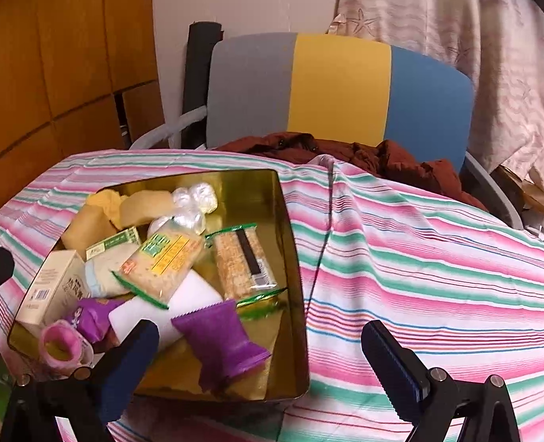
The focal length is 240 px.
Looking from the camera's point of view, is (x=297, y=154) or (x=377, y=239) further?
(x=297, y=154)

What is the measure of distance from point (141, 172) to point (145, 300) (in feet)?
1.206

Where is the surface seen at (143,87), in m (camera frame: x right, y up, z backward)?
(-0.720, 0.798, -1.120)

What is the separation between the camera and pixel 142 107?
1165 mm

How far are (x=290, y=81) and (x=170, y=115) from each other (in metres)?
0.916

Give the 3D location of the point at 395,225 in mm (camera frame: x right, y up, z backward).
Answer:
(180, -3, -327)

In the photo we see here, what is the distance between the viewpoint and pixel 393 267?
265mm

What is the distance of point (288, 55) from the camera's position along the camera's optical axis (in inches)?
31.75

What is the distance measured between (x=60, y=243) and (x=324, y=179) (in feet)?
1.348

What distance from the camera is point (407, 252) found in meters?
0.285

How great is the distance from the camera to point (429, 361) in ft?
0.555

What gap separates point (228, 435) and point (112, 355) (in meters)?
0.121

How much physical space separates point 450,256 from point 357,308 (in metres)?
0.194

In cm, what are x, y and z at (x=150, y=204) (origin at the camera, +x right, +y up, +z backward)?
(-14.1, 2.2, -26.1)

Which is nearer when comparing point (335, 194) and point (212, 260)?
point (212, 260)

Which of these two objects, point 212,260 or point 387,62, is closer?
point 212,260

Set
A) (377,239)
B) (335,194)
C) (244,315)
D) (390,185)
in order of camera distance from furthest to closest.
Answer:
1. (390,185)
2. (335,194)
3. (377,239)
4. (244,315)

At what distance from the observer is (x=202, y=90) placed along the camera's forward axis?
1028 millimetres

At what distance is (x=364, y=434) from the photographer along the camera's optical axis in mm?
120

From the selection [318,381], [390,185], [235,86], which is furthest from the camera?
[235,86]

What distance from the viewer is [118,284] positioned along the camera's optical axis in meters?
0.195

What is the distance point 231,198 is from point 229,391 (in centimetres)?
25.2

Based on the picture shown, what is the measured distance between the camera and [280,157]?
66.1 centimetres
